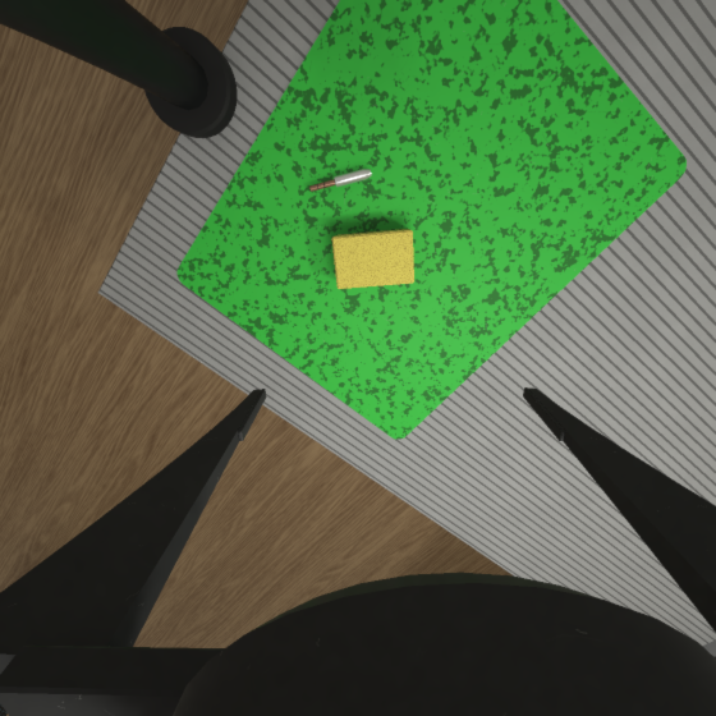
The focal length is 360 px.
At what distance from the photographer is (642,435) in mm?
514

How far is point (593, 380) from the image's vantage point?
1.592ft

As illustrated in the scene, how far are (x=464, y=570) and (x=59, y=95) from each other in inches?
95.67

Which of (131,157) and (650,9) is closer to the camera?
(650,9)

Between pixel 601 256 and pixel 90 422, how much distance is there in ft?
6.078

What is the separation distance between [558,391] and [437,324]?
0.197m

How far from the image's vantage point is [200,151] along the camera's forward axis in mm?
402

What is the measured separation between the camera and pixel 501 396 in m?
0.501

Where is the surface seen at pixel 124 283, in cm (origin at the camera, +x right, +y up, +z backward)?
(-30.0, 9.6, -46.2)

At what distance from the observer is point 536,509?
1.880 ft

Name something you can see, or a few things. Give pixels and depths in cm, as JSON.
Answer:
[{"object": "plug", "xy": [343, 179], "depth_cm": 39.5}, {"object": "sponge", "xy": [373, 258], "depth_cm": 39.7}]

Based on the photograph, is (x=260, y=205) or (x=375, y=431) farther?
(x=375, y=431)

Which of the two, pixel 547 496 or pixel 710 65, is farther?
pixel 547 496

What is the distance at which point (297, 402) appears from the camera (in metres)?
0.518

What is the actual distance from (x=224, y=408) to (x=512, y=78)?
140.8 cm

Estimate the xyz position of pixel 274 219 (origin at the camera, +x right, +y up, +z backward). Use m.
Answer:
(-0.099, 0.163, -0.424)

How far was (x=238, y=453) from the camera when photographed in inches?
61.48

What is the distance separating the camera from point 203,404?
147.6 centimetres
